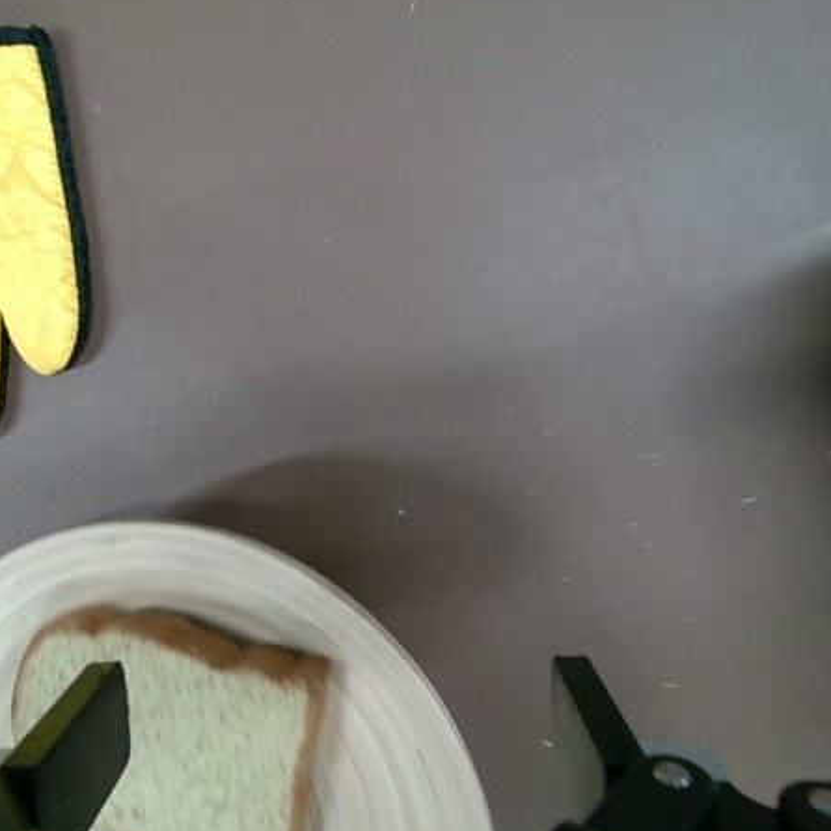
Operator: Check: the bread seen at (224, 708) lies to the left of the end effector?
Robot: Yes
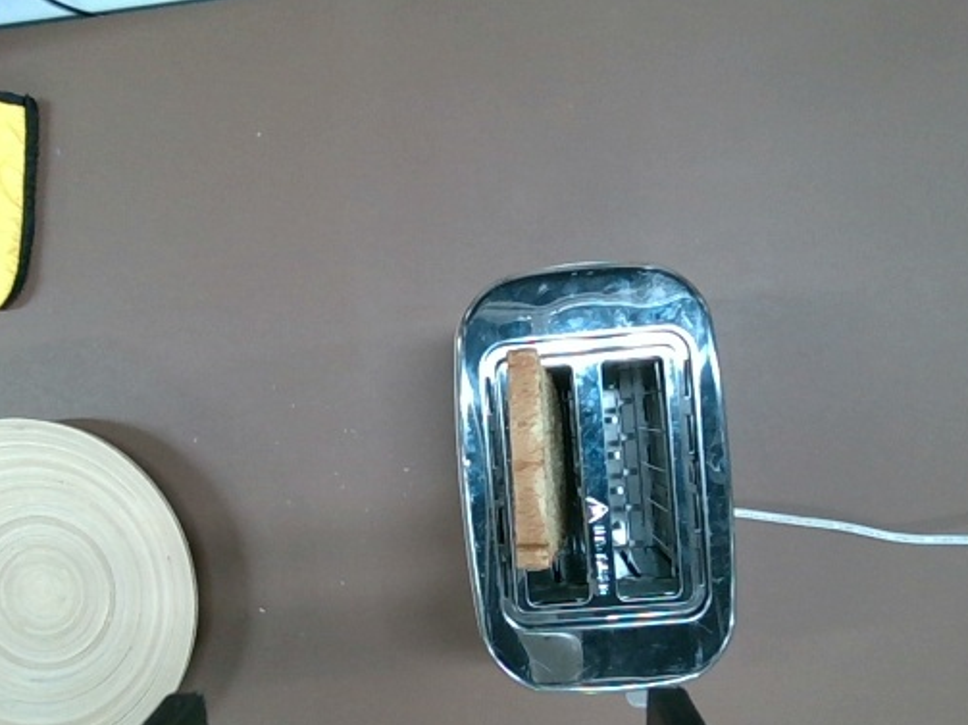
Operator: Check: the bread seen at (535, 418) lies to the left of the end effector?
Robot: No
